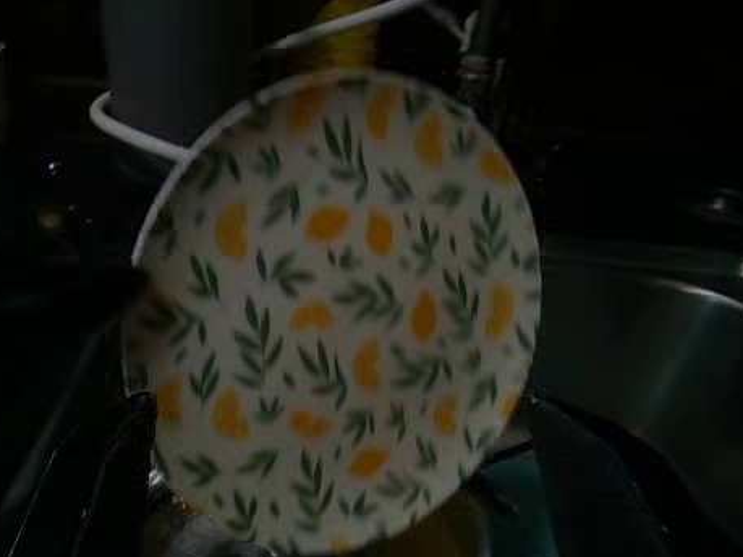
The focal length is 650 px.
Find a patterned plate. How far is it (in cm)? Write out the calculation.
Position in the image: (331, 332)
Opposite edges: (332, 72), (332, 549)
Apparent size = 549 - 72 = 477 px
Real size: about 19.1 cm
Distance from the camera = focal length * real size / apparent size = 650 * 19.1 / 477 = 26.0 cm
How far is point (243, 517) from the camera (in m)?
0.255
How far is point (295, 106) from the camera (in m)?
0.230
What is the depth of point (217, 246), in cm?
23.4
